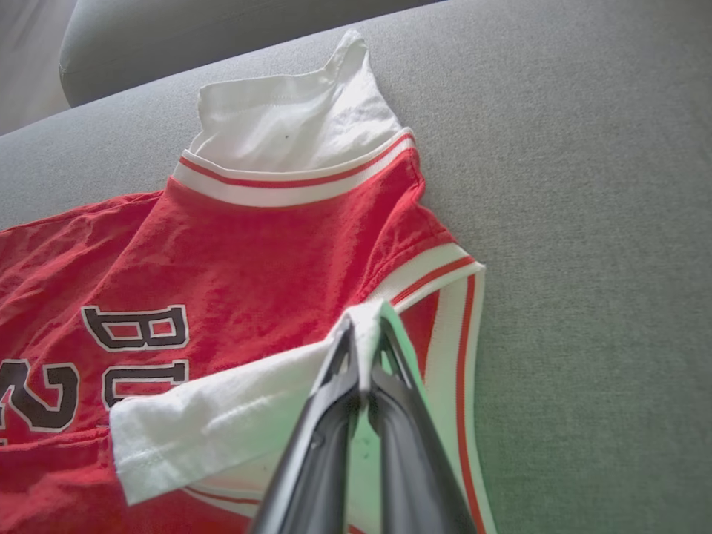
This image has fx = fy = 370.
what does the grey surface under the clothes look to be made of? It looks like woven upholstery fabric.
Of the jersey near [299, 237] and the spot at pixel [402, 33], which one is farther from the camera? the spot at pixel [402, 33]
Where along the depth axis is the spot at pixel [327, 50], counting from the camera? approximately 11.1 inches
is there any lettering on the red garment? Yes, there are dark letters with a white outline on it.
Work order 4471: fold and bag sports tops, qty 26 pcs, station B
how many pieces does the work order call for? The work order calls for 26 pcs.
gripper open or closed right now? It's closed, with the fingertips pinched together on the white fabric.
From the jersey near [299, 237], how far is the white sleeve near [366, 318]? approximately 4.5 inches
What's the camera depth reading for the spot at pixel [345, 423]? approximately 2.9 inches
